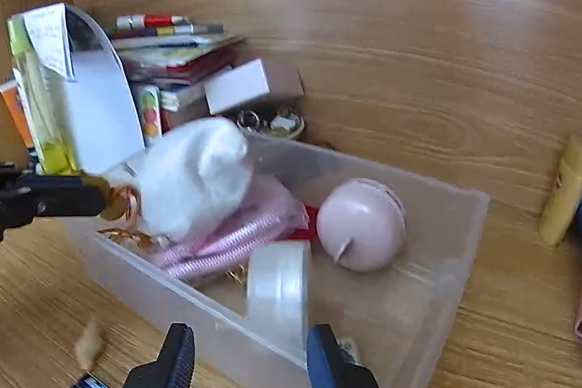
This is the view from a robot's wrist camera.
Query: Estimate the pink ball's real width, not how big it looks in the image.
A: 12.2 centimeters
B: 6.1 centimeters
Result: B
